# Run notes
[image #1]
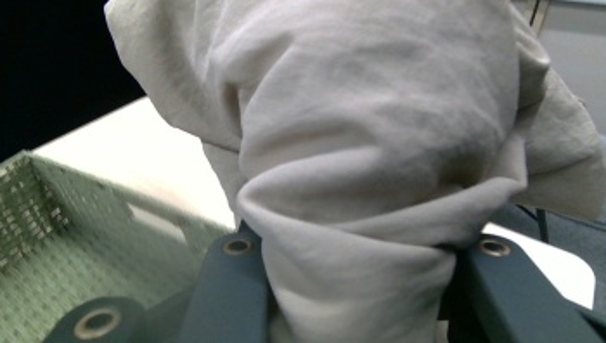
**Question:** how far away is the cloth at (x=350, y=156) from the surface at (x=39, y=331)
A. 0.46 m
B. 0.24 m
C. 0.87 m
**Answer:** A

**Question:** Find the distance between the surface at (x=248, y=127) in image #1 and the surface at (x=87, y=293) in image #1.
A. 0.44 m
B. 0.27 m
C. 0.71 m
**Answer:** A

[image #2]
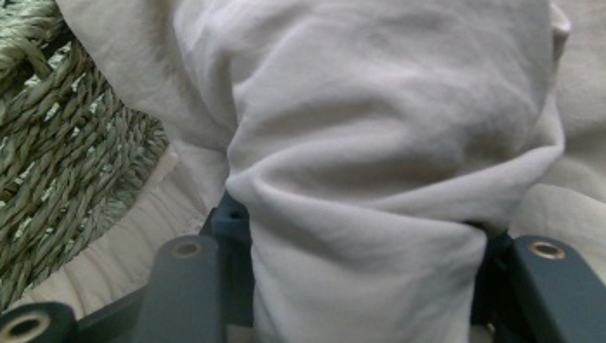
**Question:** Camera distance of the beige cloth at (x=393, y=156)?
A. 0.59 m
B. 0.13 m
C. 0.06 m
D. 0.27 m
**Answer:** C

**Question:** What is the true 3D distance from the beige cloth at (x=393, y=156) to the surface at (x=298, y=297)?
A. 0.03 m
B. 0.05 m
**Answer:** A

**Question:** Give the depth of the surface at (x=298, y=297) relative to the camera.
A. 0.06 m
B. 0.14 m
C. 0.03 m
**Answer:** A

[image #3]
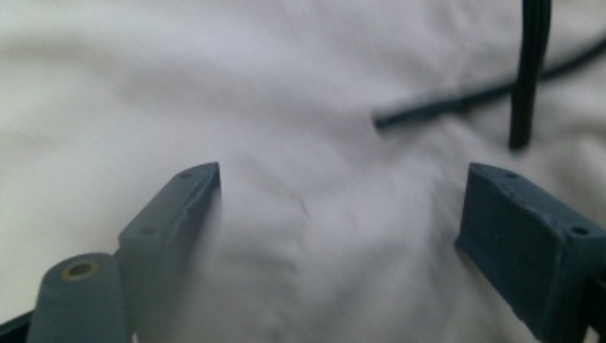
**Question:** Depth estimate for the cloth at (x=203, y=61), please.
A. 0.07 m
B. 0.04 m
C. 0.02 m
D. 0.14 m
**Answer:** D

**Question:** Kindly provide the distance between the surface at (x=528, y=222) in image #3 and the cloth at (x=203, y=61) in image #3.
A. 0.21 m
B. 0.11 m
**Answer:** B

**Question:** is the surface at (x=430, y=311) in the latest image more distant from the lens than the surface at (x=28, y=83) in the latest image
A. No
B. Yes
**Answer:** A

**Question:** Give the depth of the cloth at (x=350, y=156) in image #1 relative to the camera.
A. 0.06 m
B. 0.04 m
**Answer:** A

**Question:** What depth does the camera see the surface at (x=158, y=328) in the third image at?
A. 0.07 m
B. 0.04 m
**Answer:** A

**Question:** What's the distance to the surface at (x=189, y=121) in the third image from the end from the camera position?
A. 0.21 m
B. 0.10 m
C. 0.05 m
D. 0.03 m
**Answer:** B

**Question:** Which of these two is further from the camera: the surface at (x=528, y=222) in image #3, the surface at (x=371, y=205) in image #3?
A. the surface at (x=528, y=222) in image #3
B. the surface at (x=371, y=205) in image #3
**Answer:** B

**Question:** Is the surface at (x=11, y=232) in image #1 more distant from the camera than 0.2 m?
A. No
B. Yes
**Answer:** B

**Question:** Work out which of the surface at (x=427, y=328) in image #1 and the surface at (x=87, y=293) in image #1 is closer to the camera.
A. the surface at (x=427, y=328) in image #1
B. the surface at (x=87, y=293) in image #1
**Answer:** A

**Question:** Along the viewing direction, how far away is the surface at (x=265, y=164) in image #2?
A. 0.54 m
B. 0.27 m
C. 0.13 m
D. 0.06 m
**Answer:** D

